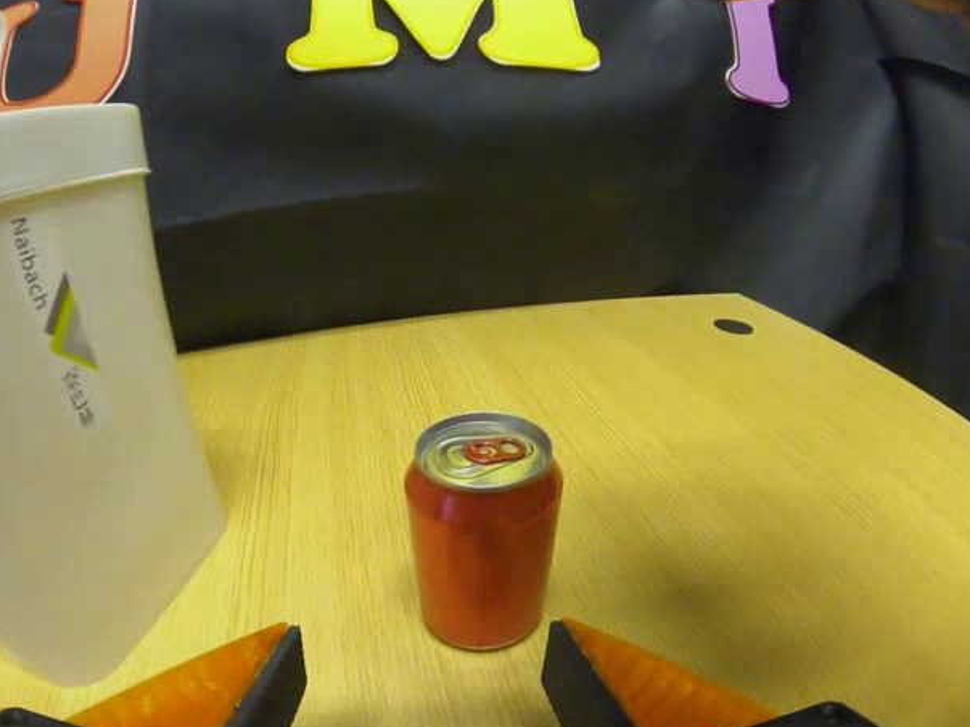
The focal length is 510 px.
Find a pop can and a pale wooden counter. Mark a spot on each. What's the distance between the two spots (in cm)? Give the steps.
Pop can: at (483, 529), depth: about 17.6 cm
Pale wooden counter: at (789, 481), depth: about 32.1 cm
Difference across the image: about 25.3 cm
Depth difference = 32.1 - 17.6 = 14.5 cm
Distance = sqrt(difference across the image^2 + depth difference^2) = sqrt(25.3^2 + 14.5^2) = 29.2 cm
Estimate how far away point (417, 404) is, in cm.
44.1
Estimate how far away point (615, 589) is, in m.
0.251
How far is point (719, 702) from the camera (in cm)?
8.7
